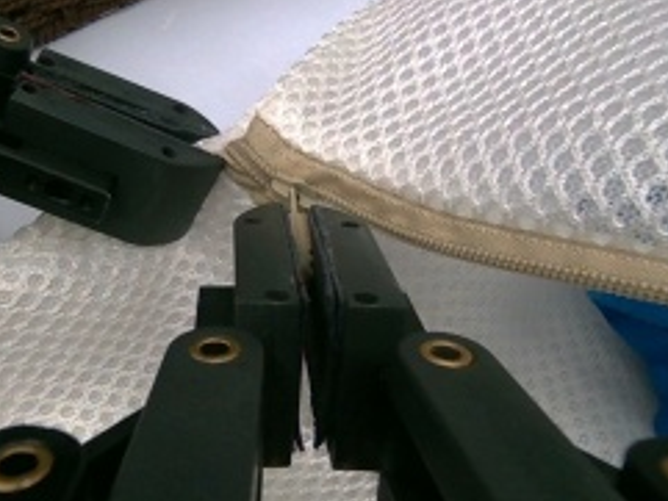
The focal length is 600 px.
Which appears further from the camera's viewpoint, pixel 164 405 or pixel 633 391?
pixel 633 391

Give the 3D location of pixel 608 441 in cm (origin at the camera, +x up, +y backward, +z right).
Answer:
(-4.1, -13.9, 5.7)

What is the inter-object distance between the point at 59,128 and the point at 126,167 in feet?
0.048

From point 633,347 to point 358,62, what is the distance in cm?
9.3

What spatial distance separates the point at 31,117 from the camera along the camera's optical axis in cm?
10.5

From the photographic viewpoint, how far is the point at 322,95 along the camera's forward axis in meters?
0.118

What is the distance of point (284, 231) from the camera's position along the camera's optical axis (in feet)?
0.308

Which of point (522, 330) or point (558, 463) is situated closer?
point (558, 463)

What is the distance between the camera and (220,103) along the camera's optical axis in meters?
0.217

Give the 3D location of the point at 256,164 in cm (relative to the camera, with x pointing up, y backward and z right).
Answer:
(1.6, -11.4, -1.5)

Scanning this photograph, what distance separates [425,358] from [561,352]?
0.274 ft

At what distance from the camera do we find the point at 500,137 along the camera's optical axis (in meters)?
0.101

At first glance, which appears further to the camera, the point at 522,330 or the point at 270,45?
the point at 270,45

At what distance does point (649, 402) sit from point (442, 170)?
87 millimetres

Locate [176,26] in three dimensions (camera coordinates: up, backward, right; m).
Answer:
(0.096, -0.249, -0.068)

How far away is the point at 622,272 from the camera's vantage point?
8.8cm

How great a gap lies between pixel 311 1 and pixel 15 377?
208 mm

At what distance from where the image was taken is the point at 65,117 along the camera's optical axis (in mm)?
107

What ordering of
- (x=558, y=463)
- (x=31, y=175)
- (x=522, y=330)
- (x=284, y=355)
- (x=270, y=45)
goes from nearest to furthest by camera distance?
(x=558, y=463)
(x=284, y=355)
(x=31, y=175)
(x=522, y=330)
(x=270, y=45)

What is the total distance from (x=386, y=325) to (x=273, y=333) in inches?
0.55

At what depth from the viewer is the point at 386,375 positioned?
7.4cm

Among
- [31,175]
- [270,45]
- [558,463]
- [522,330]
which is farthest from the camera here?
[270,45]

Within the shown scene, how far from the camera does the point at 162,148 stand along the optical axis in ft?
0.389
